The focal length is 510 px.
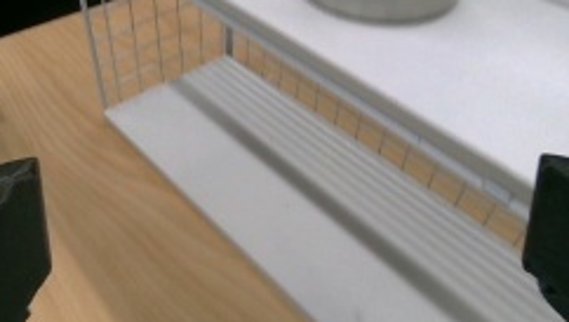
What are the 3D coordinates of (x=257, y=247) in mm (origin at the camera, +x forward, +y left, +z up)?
(378, 21, -63)

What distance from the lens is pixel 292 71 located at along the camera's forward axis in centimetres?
55.2

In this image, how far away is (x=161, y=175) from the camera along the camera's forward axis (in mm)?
432

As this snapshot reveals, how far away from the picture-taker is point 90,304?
34.8 centimetres

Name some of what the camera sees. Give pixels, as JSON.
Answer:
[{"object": "rack", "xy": [565, 76]}]

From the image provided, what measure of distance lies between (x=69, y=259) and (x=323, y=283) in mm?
186

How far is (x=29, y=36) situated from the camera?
56.7 cm

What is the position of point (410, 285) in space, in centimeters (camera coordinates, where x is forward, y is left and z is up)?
(36.6, -8.6, -8.5)

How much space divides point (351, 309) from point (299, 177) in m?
0.120

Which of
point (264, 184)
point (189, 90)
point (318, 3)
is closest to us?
point (318, 3)

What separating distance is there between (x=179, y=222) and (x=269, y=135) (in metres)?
0.116

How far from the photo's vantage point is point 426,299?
359 millimetres

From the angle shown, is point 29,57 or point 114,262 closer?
point 114,262

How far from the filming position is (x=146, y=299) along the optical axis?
355 millimetres

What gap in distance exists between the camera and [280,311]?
359 mm

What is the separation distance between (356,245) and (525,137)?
0.199 meters

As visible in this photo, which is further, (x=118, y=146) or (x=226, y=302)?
(x=118, y=146)

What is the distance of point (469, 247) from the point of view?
39.3cm
